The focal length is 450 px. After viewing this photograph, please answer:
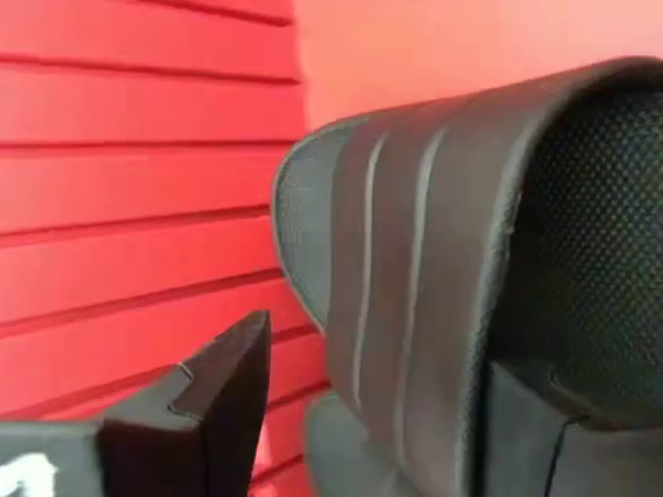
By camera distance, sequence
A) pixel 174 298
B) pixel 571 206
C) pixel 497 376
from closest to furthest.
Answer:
pixel 497 376 → pixel 571 206 → pixel 174 298

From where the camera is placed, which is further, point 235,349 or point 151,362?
point 151,362

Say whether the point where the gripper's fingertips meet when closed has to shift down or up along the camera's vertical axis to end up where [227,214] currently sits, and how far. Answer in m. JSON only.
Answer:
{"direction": "up", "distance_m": 0.032}

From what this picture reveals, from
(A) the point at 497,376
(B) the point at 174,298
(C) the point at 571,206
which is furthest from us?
(B) the point at 174,298

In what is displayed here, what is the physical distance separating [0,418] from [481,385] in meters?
0.128

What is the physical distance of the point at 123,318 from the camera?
143mm

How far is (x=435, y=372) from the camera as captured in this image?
3.63 inches

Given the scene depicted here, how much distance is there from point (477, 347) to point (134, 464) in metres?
0.062

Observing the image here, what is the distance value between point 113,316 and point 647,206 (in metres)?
0.149

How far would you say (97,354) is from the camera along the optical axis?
0.449 feet

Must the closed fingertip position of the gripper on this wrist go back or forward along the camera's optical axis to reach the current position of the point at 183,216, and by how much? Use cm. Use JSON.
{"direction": "forward", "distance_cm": 5.1}

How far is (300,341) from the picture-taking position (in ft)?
0.590

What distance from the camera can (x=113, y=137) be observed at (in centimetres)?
15.0

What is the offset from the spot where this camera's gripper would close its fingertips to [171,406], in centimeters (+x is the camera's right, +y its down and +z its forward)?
(-2.5, 0.2, -5.1)

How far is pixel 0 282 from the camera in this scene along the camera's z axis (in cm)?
12.5

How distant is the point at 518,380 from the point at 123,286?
124mm

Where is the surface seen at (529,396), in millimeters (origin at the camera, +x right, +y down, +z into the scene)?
(29, 22, 66)

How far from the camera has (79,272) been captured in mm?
137

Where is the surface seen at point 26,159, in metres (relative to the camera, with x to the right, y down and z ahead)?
(-0.096, -0.028, 0.133)

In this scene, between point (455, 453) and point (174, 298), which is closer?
point (455, 453)

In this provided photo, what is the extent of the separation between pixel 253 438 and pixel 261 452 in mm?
88

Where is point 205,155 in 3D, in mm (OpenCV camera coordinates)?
(-49, -36, 169)

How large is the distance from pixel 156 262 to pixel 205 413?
10.6cm

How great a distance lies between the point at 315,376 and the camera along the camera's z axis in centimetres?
18.2

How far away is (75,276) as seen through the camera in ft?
0.448

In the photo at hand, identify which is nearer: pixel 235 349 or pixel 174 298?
pixel 235 349

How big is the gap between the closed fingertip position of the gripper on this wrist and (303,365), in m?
0.077
